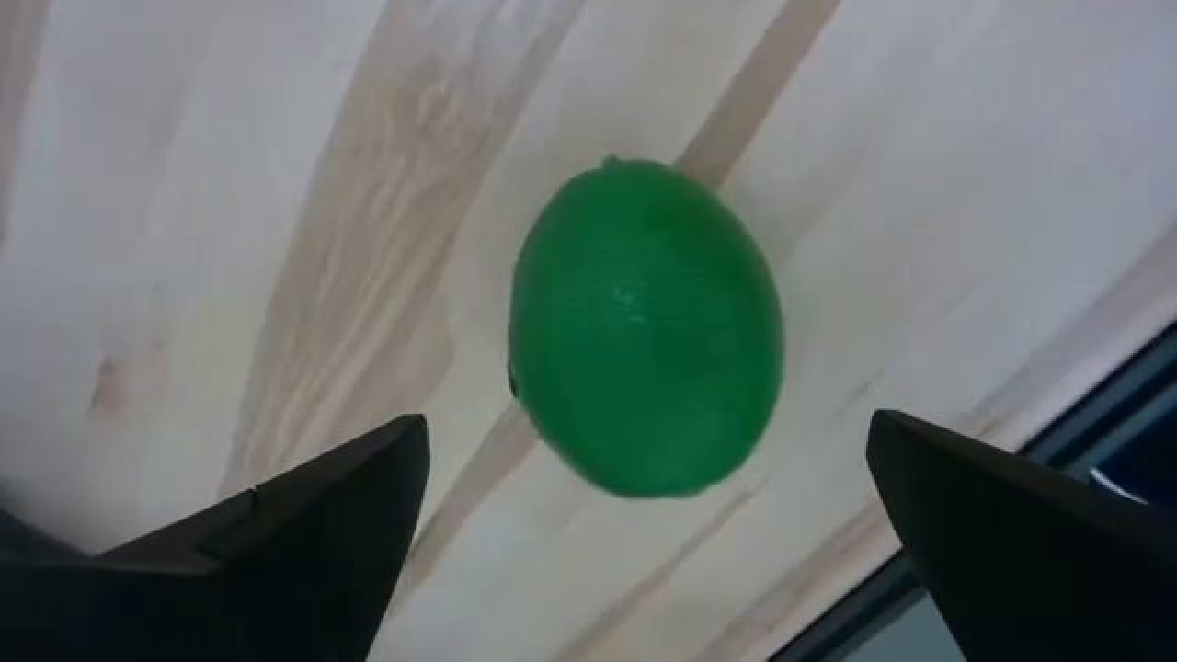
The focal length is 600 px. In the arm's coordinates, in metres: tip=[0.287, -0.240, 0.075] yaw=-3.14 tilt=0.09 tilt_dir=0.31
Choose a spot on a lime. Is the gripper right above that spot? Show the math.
Lime: at (644, 328)
Going straight down, the gripper lands at: (649, 384)
Error right in the picture ≈ -0.001 m
Error up in the picture ≈ 0.013 m
Picture right, in the arm's axes = (cos(yaw), sin(yaw)) = (cos(-3.14), sin(-3.14)) = (-1.000, -0.002)
Picture up, in the arm's axes = (-sin(yaw), cos(yaw)) = (0.002, -1.000)
Move = error right × picture right + error up × picture up = -0.001 × (-1.000, -0.002) + 0.013 × (0.002, -1.000) = (0.001, -0.013) m
Target = tip + move = (0.287, -0.240) + (0.001, -0.013) = (0.288, -0.253) m
Length of the move = √(0.001² + (-0.013)²) = 0.013 m
Lined up (within 0.02 m)? 0.013 < 0.02, so yes
